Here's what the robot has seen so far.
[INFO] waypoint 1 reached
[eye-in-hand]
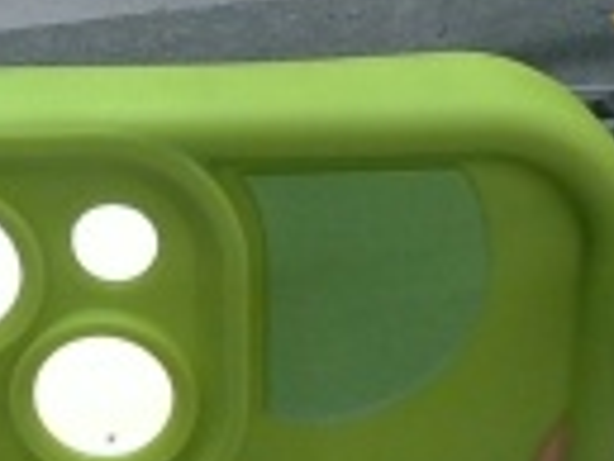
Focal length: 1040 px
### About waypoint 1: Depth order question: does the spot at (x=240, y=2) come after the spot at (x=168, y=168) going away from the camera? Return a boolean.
true

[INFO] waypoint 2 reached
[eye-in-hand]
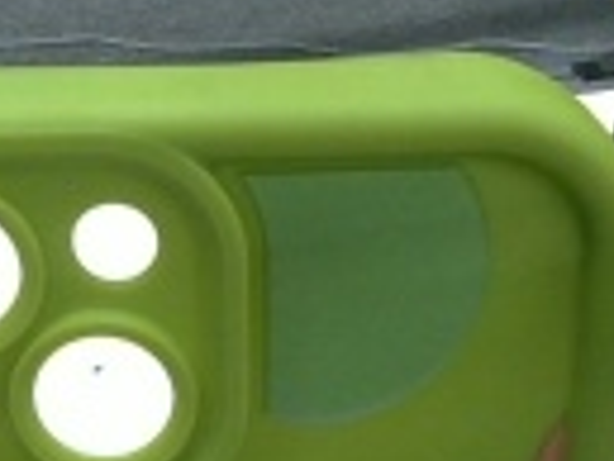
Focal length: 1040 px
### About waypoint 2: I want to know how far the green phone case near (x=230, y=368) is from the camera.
approx. 8.9 centimetres

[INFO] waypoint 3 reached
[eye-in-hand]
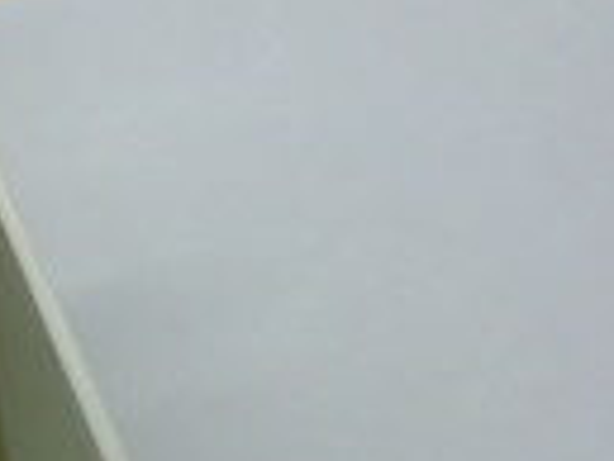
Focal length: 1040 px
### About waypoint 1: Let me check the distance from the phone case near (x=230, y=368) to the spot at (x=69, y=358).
approx. 1.4 centimetres

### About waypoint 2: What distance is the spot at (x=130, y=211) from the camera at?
approx. 8.6 centimetres

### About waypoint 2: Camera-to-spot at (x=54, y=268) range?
approx. 8.6 centimetres

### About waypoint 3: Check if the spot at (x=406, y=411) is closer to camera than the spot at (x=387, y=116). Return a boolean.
true

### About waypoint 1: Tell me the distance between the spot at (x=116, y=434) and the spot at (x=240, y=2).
approx. 156.5 centimetres

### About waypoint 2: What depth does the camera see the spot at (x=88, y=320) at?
approx. 8.7 centimetres

